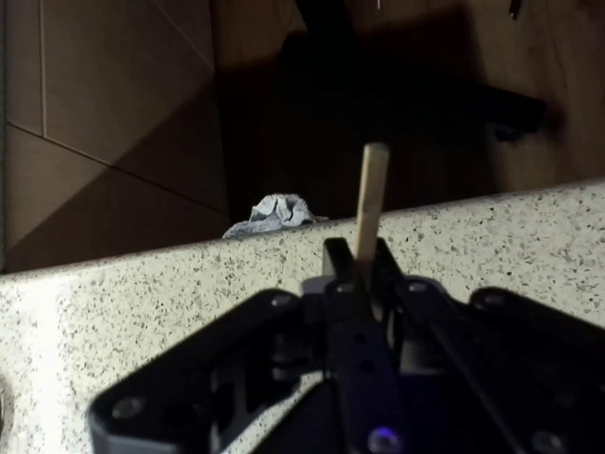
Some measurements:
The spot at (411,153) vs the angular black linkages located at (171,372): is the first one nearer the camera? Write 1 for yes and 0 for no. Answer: 0
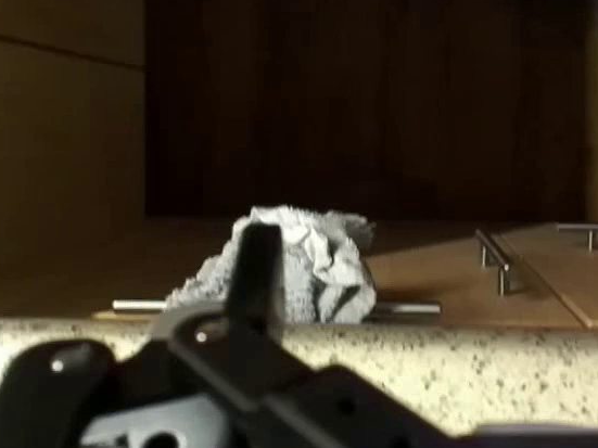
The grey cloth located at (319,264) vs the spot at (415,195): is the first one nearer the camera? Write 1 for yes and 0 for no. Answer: 1
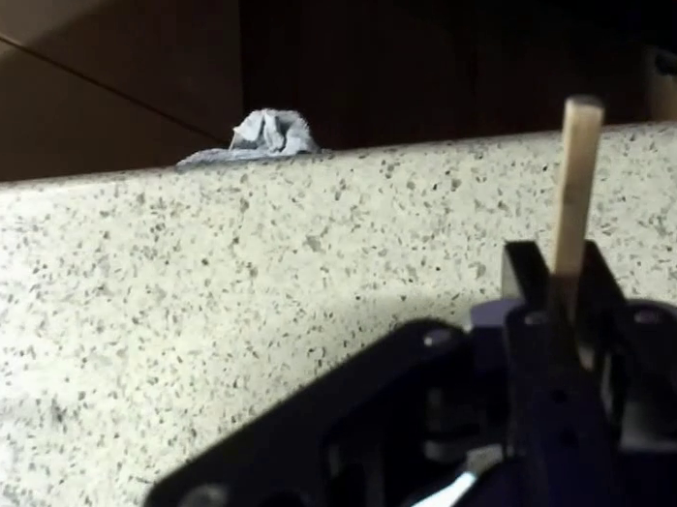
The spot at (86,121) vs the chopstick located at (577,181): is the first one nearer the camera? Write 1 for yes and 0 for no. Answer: 0
